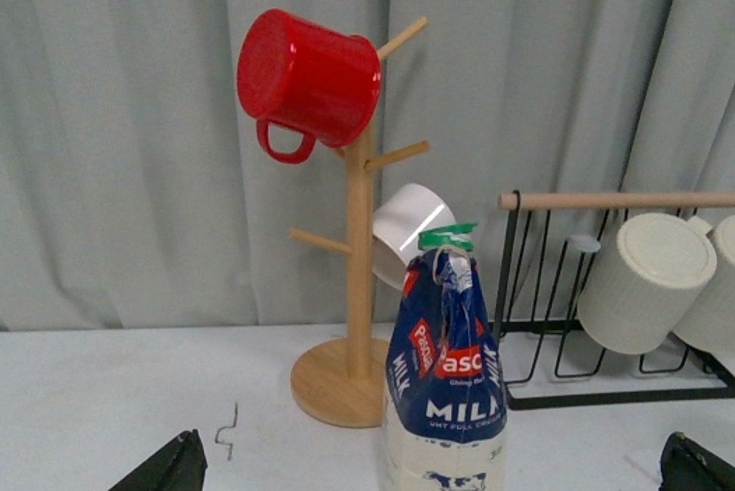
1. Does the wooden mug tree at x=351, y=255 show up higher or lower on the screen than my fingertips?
Higher.
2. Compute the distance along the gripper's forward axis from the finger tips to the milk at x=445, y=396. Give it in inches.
6.4 inches.
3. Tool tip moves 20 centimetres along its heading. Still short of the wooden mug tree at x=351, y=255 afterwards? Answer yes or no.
Yes.
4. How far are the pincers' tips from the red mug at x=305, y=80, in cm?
28.4 centimetres.
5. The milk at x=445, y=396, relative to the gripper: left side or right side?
Right.
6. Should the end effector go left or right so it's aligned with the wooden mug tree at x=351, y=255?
Left.
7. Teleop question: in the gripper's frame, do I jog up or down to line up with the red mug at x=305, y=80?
Up.
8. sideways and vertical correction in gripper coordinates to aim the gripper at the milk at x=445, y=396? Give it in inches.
Right 1.2 inches; down 4.6 inches.
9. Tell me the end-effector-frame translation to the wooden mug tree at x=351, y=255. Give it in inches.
Left 1.0 inches; down 4.3 inches; forward 13.2 inches.
